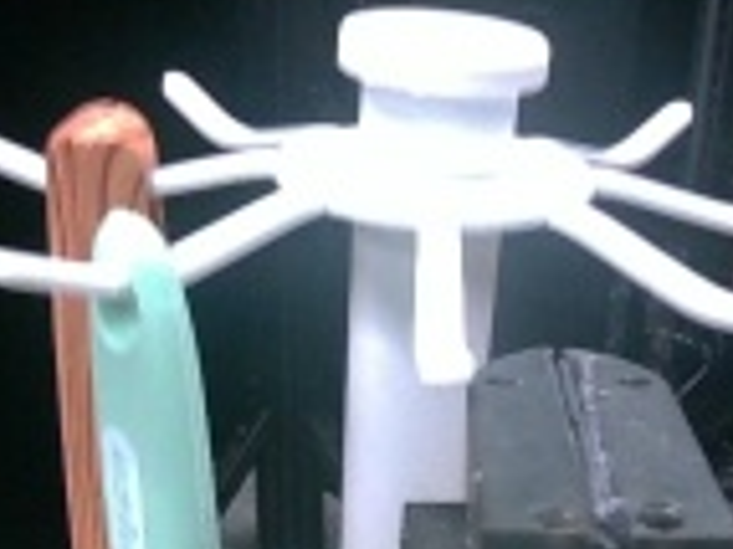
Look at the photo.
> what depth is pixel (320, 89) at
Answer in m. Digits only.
1.5
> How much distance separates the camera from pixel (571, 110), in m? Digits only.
1.4
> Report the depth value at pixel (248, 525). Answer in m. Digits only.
1.8
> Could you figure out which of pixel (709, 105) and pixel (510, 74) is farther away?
pixel (709, 105)
